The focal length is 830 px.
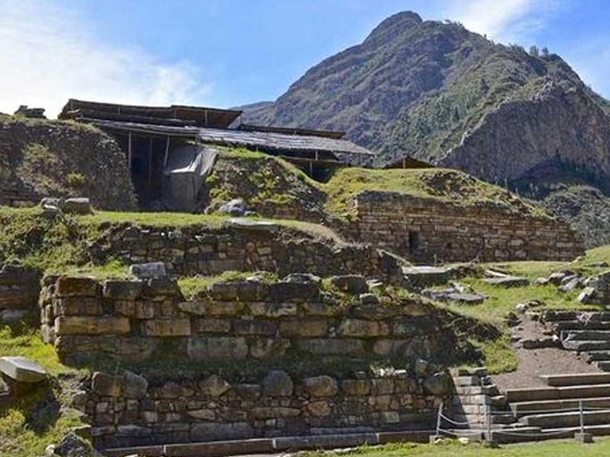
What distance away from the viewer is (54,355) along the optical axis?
12300 mm

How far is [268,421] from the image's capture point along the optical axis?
12641mm

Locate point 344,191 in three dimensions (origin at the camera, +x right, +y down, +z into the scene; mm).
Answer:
(1637, -1541, 34448)

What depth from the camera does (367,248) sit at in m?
19.4

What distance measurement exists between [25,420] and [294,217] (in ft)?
67.3

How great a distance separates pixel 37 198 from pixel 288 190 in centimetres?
979

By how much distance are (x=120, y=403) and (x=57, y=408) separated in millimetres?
939

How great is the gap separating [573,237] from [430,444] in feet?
88.9

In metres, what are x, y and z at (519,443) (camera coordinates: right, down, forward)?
(3.23, 3.24, 12.43)

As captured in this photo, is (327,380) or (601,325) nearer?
(327,380)

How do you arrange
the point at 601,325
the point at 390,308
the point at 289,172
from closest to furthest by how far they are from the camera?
the point at 390,308
the point at 601,325
the point at 289,172

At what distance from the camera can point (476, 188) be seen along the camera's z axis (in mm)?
37069

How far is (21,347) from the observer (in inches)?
502

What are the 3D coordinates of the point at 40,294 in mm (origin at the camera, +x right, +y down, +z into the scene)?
(-4347, 1077, 13541)

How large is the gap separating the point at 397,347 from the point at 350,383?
1.44 m

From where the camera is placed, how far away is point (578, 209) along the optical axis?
71.7 meters

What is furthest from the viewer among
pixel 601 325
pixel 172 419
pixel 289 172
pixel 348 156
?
pixel 348 156

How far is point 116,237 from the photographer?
51.8ft

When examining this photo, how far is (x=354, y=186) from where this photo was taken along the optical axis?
3483cm

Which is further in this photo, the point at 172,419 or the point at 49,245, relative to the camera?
the point at 49,245

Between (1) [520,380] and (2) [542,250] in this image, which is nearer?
(1) [520,380]

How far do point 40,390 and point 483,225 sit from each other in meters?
26.4

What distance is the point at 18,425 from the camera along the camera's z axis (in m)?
10.9
